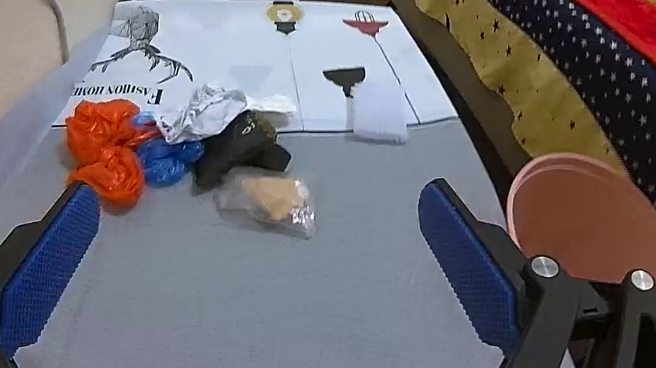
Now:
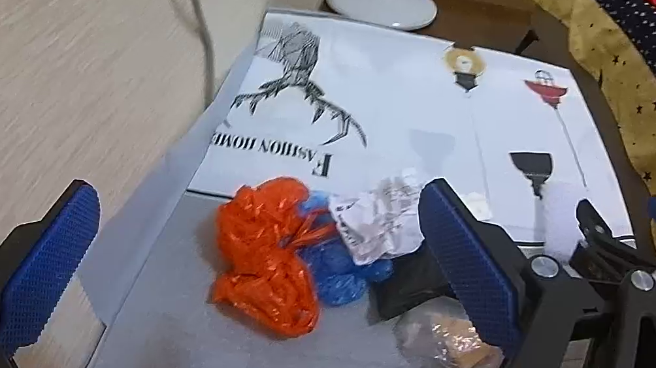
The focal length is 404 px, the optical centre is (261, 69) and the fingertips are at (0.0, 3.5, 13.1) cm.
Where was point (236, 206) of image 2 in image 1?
[77, 113]
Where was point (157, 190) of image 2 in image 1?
[25, 117]
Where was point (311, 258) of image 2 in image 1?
[142, 152]
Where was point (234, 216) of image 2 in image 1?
[75, 119]
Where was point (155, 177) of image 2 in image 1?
[22, 107]
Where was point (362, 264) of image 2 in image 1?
[175, 145]
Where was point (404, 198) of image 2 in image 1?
[207, 96]
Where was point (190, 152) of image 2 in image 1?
[51, 94]
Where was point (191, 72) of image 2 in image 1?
[46, 34]
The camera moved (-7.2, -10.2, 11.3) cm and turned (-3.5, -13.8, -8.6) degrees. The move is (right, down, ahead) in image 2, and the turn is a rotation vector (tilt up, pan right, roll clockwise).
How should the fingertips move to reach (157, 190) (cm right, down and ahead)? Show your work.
Same point in image 1: (25, 117)
Lens distortion: large, but it mostly cancels out here
Without the rotation = (25, 117) rotated by (3.5, 13.8, 8.6) degrees = (139, 63)
Parallax in y = 63 - 190 = -127 px
Pixels from centre = 63 - 69 = -6 px
Depth = (focal length * move down - pixels from centre * move ahead) / parallax = (404 * (-10.2) - (-6) * 11.3) / (-127) = (-4120.8 - (-67.8)) / (-127) = -4053 / (-127) = 31.9 cm
Right of the camera: about -8.7 cm
Down from the camera: about 10.1 cm
Offset = (right, down, depth) - fingertips = (-8.7, 10.1, 31.9) - (0.0, 3.5, 13.1) = (-8.7, 6.6, 18.8) cm
Between the fingers? no
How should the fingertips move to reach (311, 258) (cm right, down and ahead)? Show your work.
Same point in image 1: (142, 152)
Lens distortion: too large to triangulate
Depth by eye: about 28.8 cm
Right of the camera: about 3.9 cm
Down from the camera: about 14.8 cm
Offset = (right, down, depth) - fingertips = (3.9, 14.8, 28.8) - (0.0, 3.5, 13.1) = (3.9, 11.3, 15.7) cm
Between the fingers? no
